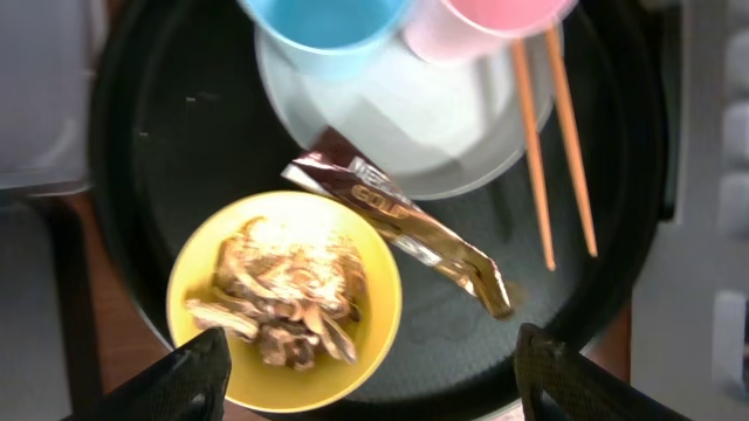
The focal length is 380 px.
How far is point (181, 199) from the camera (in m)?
0.235
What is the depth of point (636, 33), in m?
0.251
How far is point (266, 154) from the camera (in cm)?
24.1
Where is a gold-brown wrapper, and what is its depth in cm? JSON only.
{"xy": [334, 171], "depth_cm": 20.7}
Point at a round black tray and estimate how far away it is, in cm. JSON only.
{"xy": [193, 147], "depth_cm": 23.3}
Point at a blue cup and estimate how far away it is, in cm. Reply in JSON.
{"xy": [344, 40], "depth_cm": 16.2}
